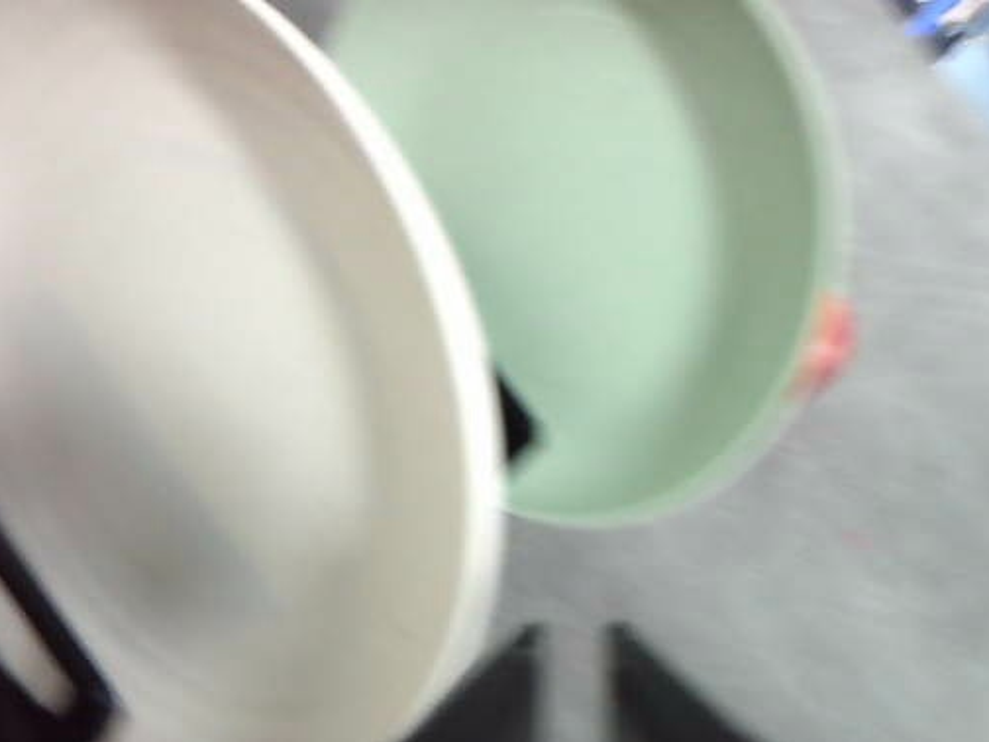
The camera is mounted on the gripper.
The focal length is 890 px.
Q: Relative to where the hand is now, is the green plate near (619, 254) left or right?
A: In the photo, the green plate near (619, 254) is found to the right of the gripper.
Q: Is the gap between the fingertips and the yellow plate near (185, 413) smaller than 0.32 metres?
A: Yes
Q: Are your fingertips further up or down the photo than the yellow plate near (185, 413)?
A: The fingertips are further down in the photo.
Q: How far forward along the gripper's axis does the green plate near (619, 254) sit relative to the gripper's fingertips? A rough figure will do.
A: Measured along the approach axis, the fingertips are short of the green plate near (619, 254) by 20 centimetres.
